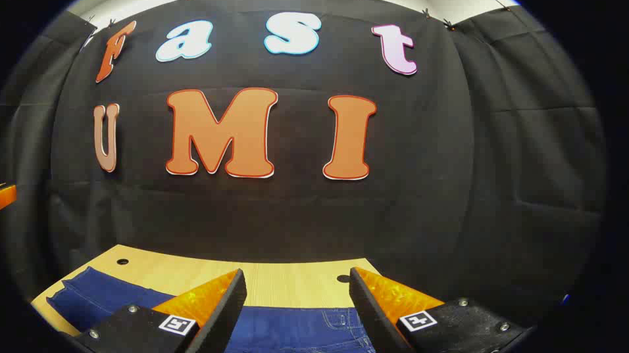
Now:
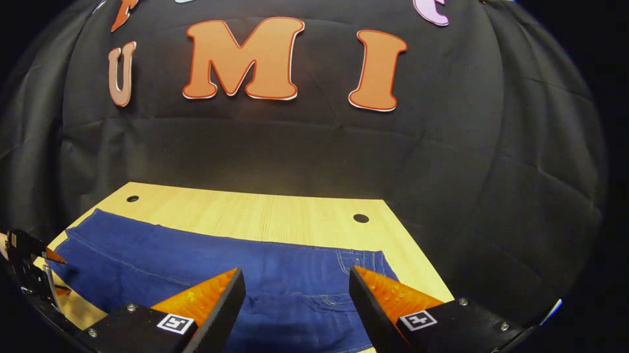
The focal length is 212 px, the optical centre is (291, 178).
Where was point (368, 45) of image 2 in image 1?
[339, 112]
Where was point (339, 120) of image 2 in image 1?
[316, 193]
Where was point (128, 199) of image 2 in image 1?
[118, 261]
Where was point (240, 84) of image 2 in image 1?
[220, 162]
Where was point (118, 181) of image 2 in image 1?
[107, 242]
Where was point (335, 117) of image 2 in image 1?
[312, 190]
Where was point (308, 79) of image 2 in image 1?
[283, 155]
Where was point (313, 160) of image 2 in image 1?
[293, 229]
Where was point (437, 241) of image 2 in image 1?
[425, 286]
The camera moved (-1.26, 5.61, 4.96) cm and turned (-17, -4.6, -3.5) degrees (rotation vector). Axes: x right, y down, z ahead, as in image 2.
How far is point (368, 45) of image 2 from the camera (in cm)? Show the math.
Match in image 1: (339, 112)
Lens distortion: too large to triangulate
Depth by eye ~ 51.1 cm
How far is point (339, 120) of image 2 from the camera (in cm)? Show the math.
Match in image 1: (316, 193)
Lens distortion: too large to triangulate
Depth by eye ~ 64.0 cm
